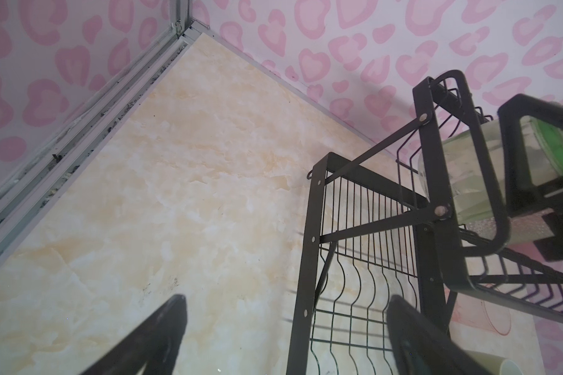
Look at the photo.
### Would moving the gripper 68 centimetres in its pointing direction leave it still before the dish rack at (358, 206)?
No.

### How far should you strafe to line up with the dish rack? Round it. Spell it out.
Seventeen centimetres right.

